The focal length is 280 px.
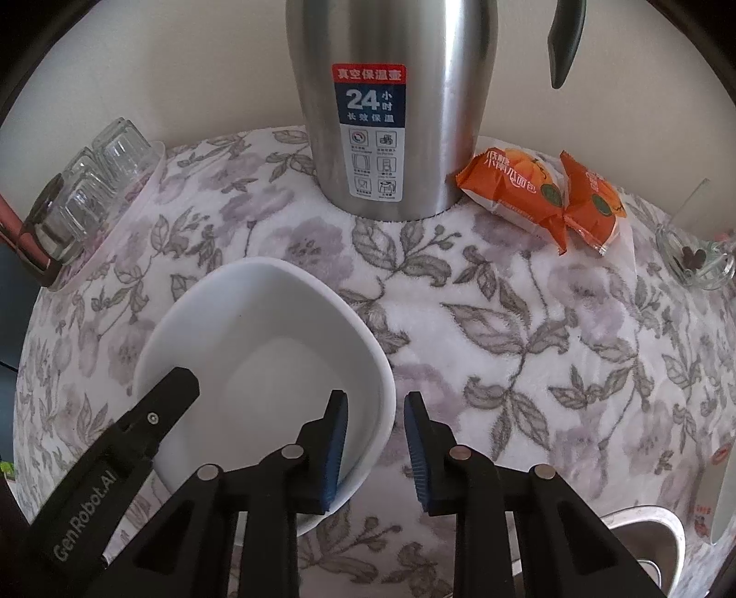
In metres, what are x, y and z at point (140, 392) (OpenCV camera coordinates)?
(-0.107, 0.031, 0.094)

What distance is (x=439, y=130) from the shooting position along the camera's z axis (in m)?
0.128

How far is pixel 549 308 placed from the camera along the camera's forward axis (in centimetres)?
16.4

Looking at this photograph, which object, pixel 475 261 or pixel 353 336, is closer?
pixel 353 336

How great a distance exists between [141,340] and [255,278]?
0.467 feet

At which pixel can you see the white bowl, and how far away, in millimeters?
(258, 350), 162 millimeters

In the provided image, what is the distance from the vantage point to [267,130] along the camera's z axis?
0.259m

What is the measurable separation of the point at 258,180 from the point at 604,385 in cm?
32.7

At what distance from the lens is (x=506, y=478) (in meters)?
0.067

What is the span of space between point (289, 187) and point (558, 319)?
0.759 ft

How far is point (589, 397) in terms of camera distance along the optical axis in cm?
14.2

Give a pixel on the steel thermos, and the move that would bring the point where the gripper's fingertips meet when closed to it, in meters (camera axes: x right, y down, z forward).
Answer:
[390, 106], offset (0.008, -0.145, -0.019)

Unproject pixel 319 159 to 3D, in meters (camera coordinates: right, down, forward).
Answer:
(-0.037, -0.114, 0.169)

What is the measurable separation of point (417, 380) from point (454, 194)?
5.34 inches

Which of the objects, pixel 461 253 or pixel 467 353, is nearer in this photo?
pixel 467 353

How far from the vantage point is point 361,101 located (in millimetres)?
109

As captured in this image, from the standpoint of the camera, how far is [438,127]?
125mm

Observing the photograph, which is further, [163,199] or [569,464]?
[163,199]

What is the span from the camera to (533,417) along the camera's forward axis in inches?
5.56

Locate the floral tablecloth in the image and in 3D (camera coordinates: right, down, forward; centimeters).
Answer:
(529,350), at (9.6, 1.6, 15.5)
